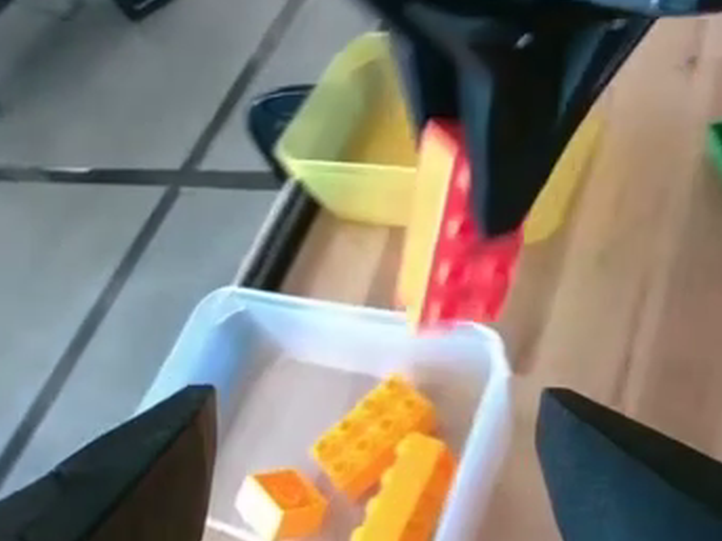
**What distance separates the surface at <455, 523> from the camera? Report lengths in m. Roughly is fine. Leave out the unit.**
0.28

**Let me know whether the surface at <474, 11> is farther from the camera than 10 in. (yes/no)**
no

